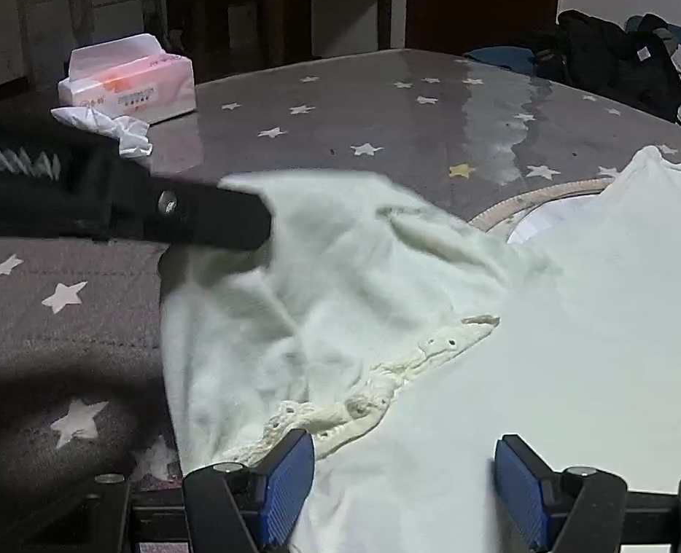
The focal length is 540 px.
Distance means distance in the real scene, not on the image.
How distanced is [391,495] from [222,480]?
0.061m

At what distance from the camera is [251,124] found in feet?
1.528

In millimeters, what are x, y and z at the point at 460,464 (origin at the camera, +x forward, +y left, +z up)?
(143, -33, -53)

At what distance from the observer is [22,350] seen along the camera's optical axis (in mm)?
223

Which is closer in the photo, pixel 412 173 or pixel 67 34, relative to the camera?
pixel 412 173

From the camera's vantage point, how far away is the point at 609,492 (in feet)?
0.258

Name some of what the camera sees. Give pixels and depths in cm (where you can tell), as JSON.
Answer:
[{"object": "black bag", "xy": [607, 58], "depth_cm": 136.3}, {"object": "pale green T-shirt", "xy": [658, 320], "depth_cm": 22.8}, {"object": "tissue box", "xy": [130, 84], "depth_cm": 45.2}, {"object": "star-patterned table", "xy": [403, 116], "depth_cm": 47.3}, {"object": "crumpled tissue", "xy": [115, 131]}]

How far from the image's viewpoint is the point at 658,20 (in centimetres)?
147.6

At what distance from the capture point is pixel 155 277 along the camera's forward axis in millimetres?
268

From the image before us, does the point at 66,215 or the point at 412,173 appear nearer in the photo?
the point at 66,215

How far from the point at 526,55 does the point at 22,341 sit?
1497 millimetres

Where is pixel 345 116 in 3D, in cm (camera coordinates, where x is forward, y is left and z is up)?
(47.7, -0.3, 14.5)

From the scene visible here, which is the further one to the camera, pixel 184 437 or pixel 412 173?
pixel 412 173

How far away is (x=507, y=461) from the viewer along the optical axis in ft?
0.387

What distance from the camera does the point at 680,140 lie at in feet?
1.511

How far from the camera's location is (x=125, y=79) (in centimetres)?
44.8

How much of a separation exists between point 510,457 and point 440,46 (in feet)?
9.440

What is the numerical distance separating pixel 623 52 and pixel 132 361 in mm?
1693
